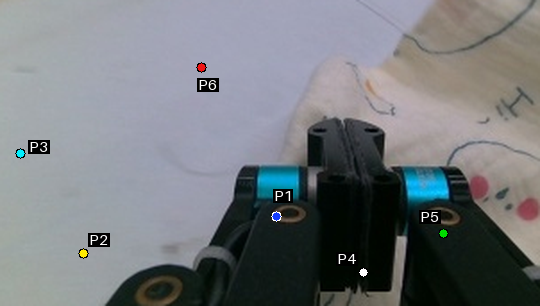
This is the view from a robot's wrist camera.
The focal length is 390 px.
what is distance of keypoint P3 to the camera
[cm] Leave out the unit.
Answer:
19.4
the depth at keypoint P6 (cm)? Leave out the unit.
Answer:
21.4
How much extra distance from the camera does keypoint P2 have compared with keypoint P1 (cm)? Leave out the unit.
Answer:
8.7
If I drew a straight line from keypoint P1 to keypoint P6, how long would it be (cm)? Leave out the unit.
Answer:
15.9
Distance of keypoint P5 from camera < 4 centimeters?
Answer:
No.
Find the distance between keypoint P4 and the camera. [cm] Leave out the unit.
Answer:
8.1
